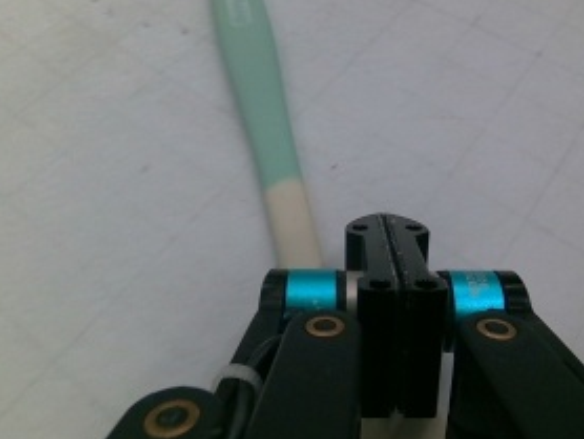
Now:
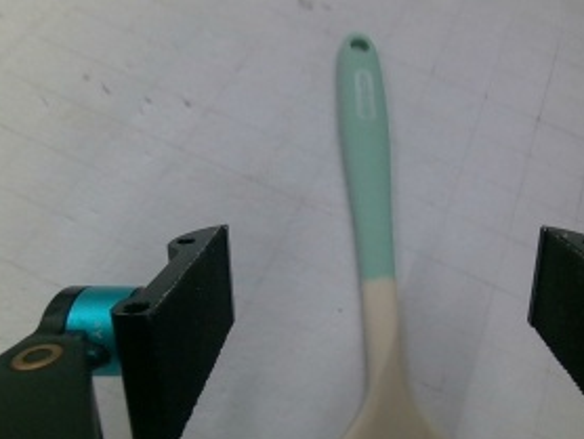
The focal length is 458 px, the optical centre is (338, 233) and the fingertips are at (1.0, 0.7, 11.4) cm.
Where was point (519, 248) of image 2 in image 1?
[540, 236]
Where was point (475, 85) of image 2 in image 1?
[528, 40]
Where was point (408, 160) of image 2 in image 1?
[415, 113]
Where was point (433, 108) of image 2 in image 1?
[465, 60]
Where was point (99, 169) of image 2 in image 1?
[74, 82]
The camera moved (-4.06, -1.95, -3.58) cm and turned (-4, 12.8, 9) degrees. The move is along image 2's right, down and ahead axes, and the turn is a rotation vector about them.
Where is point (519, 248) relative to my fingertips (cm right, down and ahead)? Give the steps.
Same point in image 1: (540, 236)
Lens distortion: small
Corrected for the turn = (540, 236) rotated by (4, -12.8, -9) degrees = (424, 183)
Parallax in x = 424 - 519 = -95 px
Pixels from centre = 424 - 338 = 86 px
Depth = (focal length * move right - pixels from centre * move ahead) / parallax = (458 * (-4.06) - 86 * (-3.58)) / (-95) = (-1859.48 - (-307.88)) / (-95) = -1551.6 / (-95) = 16.3 cm
Right of the camera = (x - centre x) * depth / focal length = (519 - 338) * 16.3 / 458 = 6.4 cm
Down from the camera = (y - centre y) * depth / focal length = (248 - 233) * 16.3 / 458 = 0.5 cm
Offset = (right, down, depth) - fingertips = (6.4, 0.5, 16.3) - (1.0, 0.7, 11.4) = (5.4, -0.2, 4.9) cm
If I closed now, would that point be between the fingertips? no
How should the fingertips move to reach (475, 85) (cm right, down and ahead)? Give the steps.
Same point in image 1: (528, 40)
Lens distortion: small
Corrected for the turn = (528, 40) rotated by (4, -12.8, -9) degrees = (388, -6)
Parallax in y = -6 - 85 = -91 px
Pixels from centre = -6 - 233 = -239 px
Depth = (focal length * move down - pixels from centre * move ahead) / parallax = (458 * (-1.95) - (-239) * (-3.58)) / (-91) = (-893.1 - 855.62) / (-91) = -1748.72 / (-91) = 19.2 cm
Right of the camera = (x - centre x) * depth / focal length = (475 - 338) * 19.2 / 458 = 5.7 cm
Down from the camera = (y - centre y) * depth / focal length = (85 - 233) * 19.2 / 458 = -6.2 cm
Offset = (right, down, depth) - fingertips = (5.7, -6.2, 19.2) - (1.0, 0.7, 11.4) = (4.7, -6.9, 7.8) cm
If I closed now, would that point be between the fingertips? no
